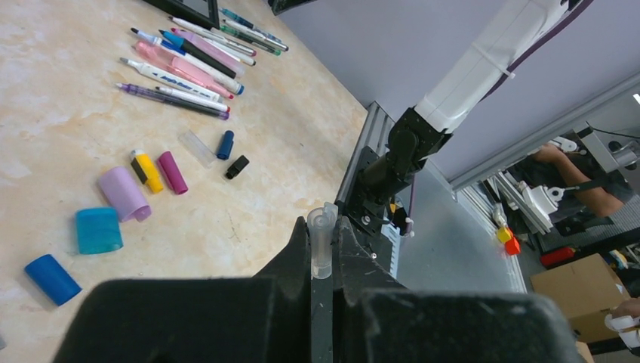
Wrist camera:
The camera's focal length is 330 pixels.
point x=79, y=175 depth estimate:
25.2 cm
camera depth of point x=399, y=200:
59.9 cm
viewer distance to point x=170, y=203:
29.3 cm
sensor-to-point x=109, y=225 distance:
23.7 cm
deeper of point x=601, y=100 and point x=206, y=200:
point x=601, y=100
est. distance point x=601, y=100 to point x=206, y=200:
77.0 cm
true distance point x=399, y=200 to point x=519, y=212:
94.3 cm
